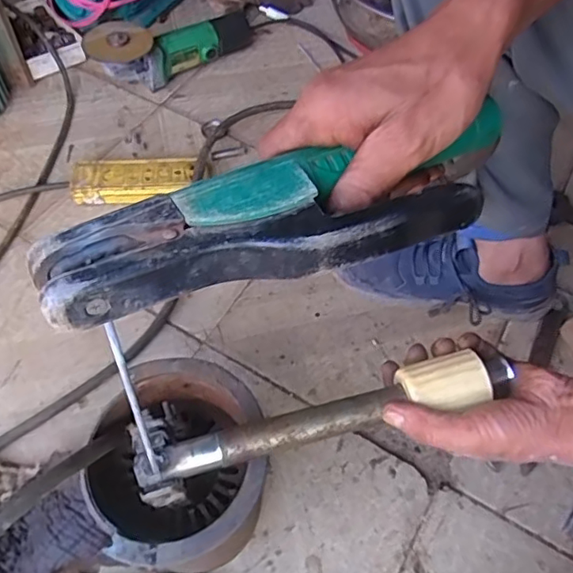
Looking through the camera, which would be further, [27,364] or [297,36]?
[297,36]

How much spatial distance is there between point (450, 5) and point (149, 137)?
63.4cm

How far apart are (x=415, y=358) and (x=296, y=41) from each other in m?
0.701

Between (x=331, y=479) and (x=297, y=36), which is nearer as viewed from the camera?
(x=331, y=479)

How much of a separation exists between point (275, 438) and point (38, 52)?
0.753 meters

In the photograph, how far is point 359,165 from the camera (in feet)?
0.921

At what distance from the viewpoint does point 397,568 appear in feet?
1.867

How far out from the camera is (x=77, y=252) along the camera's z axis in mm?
252

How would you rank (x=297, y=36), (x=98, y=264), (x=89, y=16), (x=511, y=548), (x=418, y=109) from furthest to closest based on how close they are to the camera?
1. (x=297, y=36)
2. (x=89, y=16)
3. (x=511, y=548)
4. (x=418, y=109)
5. (x=98, y=264)

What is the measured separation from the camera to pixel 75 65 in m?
0.904

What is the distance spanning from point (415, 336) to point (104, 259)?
49.8 centimetres

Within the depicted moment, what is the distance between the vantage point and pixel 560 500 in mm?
599

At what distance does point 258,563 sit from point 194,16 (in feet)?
2.753

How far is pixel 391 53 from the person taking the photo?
0.278 m

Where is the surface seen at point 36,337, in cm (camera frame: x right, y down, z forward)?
(-28.7, 5.8, 67.6)

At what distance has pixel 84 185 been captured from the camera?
2.495 ft

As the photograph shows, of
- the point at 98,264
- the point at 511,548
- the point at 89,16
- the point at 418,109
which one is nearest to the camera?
the point at 98,264

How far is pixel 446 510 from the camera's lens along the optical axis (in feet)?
1.949

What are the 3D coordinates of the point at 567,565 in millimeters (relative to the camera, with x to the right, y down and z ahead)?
(268, 265, 571)

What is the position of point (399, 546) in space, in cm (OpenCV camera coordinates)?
(10.9, 25.0, 57.8)

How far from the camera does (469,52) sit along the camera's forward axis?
270 millimetres

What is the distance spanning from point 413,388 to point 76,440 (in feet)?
1.271

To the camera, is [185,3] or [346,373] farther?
[185,3]
